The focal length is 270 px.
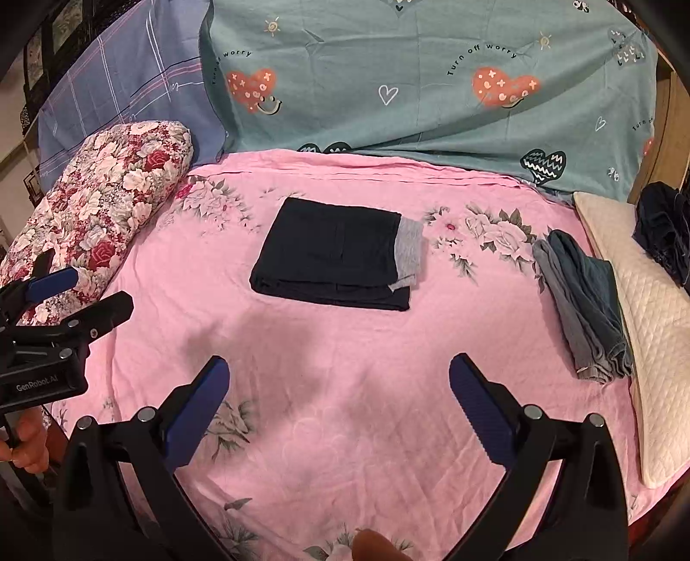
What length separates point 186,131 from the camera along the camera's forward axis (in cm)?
55.3

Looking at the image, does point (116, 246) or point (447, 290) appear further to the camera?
point (116, 246)

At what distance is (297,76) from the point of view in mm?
471

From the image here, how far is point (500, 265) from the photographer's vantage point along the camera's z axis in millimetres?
389

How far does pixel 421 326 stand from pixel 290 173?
447 mm

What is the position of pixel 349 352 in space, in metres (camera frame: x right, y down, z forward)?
(0.011, 0.086, 0.318)

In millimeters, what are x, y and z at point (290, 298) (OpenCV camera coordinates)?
(-72, 24, 373)

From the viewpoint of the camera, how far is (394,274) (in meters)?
0.332

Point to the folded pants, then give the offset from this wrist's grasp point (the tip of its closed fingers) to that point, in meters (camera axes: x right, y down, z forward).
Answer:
[331, 254], offset (-0.014, -0.074, 0.236)

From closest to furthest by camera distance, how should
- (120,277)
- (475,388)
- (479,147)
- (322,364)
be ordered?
(475,388)
(322,364)
(120,277)
(479,147)

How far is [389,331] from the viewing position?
333 millimetres

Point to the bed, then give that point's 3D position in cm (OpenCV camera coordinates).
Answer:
[387,410], at (5.2, 14.2, 26.6)

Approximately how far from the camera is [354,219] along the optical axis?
38.8 centimetres

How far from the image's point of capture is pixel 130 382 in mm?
278

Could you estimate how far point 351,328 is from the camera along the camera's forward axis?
1.112 feet

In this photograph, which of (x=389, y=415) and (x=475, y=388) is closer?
(x=475, y=388)

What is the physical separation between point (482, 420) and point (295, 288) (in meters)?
0.314

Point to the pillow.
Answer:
[651, 319]

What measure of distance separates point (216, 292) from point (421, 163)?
0.489m

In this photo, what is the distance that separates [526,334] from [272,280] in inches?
14.80
